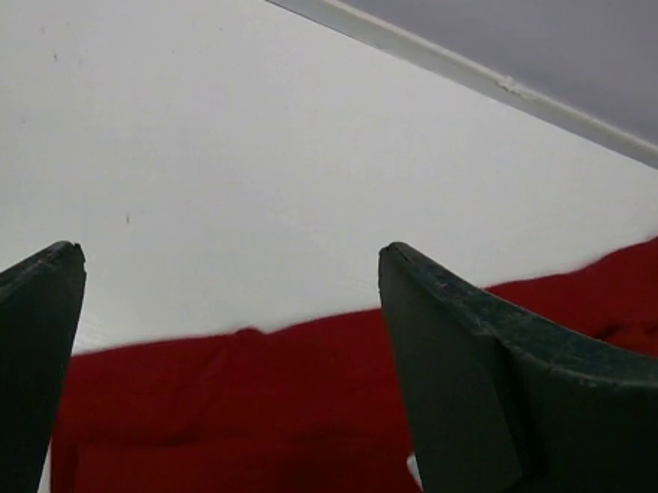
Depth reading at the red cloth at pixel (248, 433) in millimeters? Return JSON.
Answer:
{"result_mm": 401}
